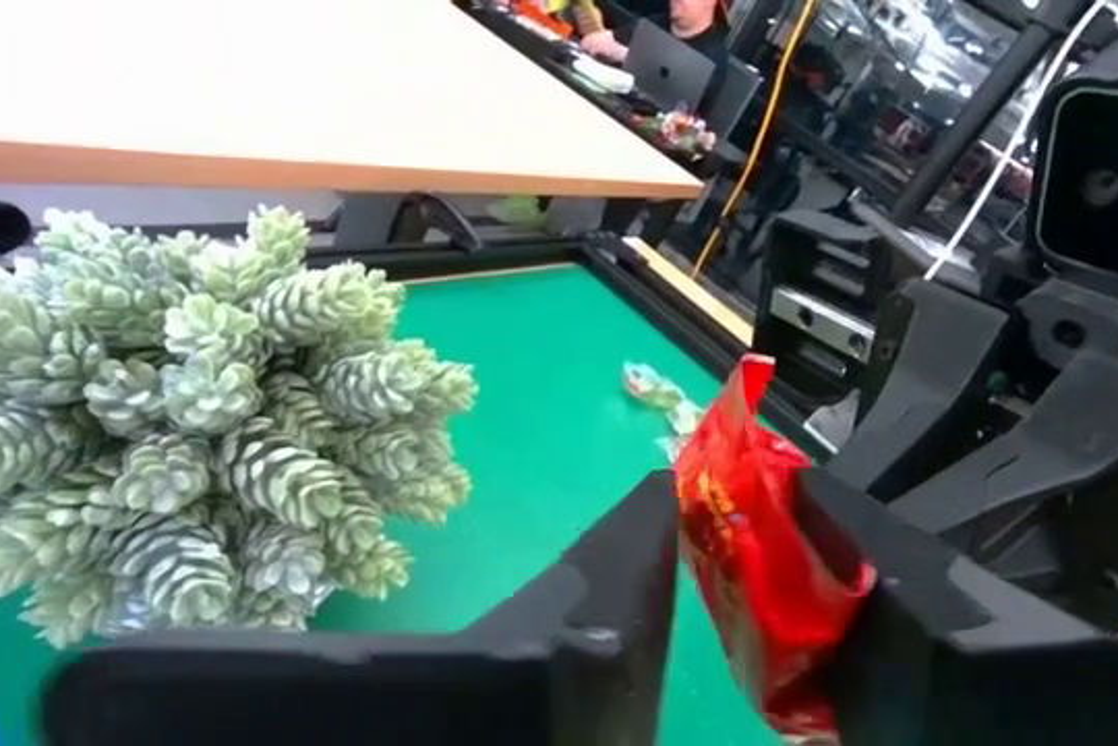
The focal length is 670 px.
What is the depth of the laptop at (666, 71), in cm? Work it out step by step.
Physical size ≈ 28.5 cm
Endpoints: (630, 47), (701, 94)
Size in pixels = √((701 − 630)² + (94 − 47)²) = 85 px
Depth = focal length × physical size ÷ size in pixels = 670 × 28.5 ÷ 85 = 224.6 cm
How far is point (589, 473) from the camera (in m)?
0.42
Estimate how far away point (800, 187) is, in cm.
332.4
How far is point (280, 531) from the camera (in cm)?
18.0
